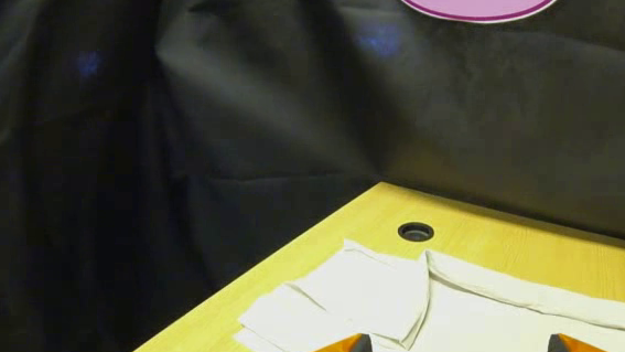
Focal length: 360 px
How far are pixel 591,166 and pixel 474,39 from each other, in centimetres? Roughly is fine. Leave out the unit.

25

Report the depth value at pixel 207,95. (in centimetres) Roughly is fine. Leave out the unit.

62

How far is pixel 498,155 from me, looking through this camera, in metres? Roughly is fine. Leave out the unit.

0.45

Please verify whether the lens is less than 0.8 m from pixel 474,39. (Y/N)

Y

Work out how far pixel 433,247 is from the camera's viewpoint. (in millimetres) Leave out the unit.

452

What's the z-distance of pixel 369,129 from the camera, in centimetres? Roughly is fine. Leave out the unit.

57

